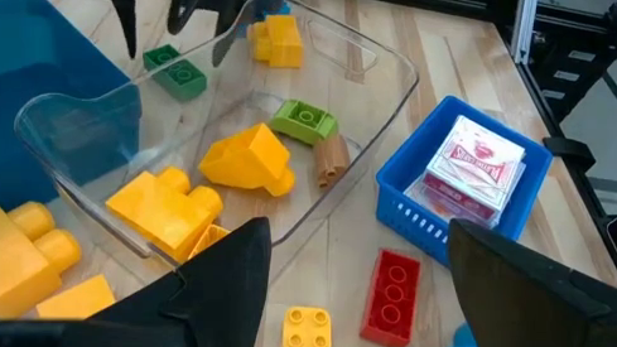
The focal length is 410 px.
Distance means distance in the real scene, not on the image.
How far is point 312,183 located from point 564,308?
0.317m

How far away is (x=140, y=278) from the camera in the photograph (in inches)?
11.76

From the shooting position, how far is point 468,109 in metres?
0.398

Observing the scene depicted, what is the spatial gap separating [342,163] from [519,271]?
0.282 m

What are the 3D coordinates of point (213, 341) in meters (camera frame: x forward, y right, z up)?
(0.067, -0.015, -0.027)

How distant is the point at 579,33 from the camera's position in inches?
25.64

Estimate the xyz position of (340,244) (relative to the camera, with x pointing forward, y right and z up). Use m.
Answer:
(0.341, 0.027, -0.059)

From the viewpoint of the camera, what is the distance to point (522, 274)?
2.81 inches

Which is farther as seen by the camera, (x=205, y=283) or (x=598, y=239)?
(x=598, y=239)

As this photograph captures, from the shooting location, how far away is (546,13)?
26.14 inches

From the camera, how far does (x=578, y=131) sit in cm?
191.1

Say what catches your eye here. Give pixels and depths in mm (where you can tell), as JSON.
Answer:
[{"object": "clear tray", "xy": [376, 76]}, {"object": "red brick", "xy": [390, 297], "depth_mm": 304}]

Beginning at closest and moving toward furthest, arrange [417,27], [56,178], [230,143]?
[56,178] → [230,143] → [417,27]

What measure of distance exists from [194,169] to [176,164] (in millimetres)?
18

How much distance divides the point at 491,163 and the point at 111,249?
1.022ft

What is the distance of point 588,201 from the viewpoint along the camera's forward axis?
16.38 inches

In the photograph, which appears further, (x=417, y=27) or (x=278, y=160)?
(x=417, y=27)

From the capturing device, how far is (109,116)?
1.019 feet
